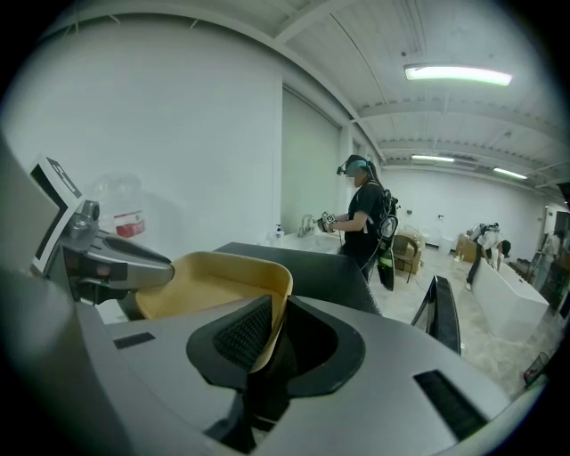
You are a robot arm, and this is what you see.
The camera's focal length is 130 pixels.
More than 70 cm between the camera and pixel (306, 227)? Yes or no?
yes

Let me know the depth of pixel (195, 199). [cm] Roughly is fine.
roughly 73 cm

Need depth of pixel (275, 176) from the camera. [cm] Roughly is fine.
roughly 112 cm

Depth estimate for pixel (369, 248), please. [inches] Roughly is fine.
roughly 37 in

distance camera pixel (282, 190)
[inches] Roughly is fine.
roughly 52 in

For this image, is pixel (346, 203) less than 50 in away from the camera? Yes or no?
no

